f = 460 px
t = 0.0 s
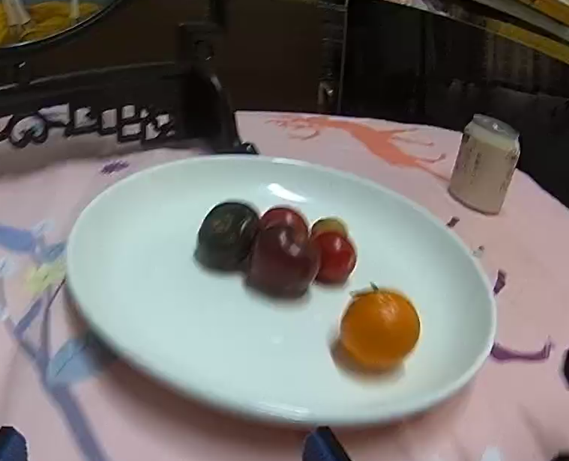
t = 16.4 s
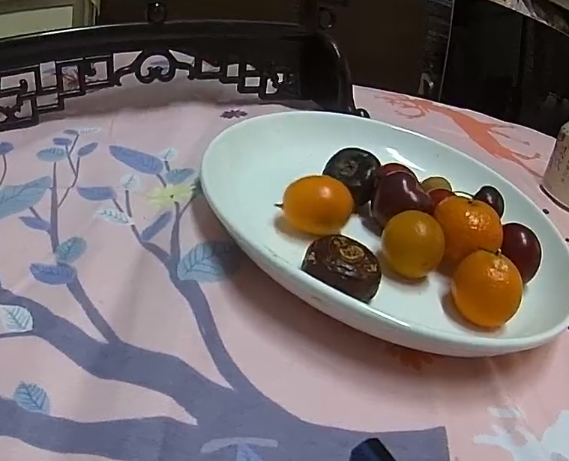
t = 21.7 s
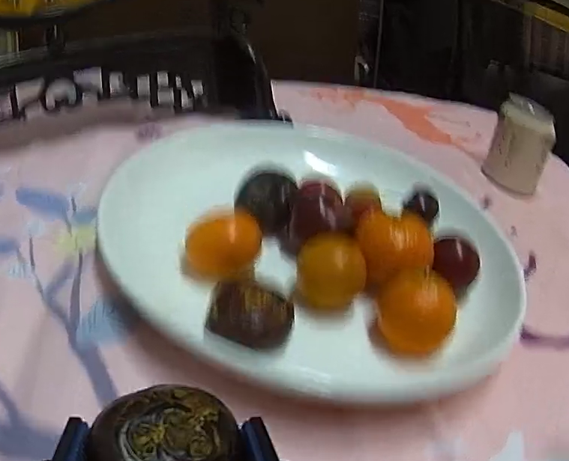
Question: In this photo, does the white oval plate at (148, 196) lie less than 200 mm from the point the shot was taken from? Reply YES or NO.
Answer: NO

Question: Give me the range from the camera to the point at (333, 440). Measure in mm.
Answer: 184

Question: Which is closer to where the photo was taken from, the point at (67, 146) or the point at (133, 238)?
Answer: point at (133, 238)

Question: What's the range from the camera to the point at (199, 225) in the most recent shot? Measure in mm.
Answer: 236

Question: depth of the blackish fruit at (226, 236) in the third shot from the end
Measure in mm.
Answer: 272

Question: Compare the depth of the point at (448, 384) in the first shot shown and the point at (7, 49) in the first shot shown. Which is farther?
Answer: point at (7, 49) in the first shot shown

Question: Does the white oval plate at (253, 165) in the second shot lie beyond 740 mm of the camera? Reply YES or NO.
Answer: NO

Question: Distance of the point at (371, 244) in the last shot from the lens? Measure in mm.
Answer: 240

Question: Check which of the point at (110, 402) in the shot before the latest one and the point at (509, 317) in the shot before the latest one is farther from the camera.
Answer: point at (509, 317) in the shot before the latest one

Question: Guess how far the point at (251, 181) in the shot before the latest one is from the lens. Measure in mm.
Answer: 305

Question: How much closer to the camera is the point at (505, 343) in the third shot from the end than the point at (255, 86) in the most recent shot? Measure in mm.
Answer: 149

